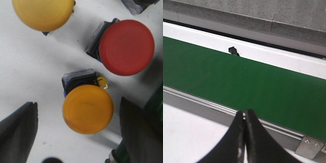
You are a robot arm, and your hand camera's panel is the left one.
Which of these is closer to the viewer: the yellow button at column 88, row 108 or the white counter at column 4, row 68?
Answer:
the yellow button
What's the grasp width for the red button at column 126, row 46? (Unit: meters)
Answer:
0.039m
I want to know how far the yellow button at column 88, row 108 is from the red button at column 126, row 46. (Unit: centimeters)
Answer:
5.1cm
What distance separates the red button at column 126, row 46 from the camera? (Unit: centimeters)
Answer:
11.3cm
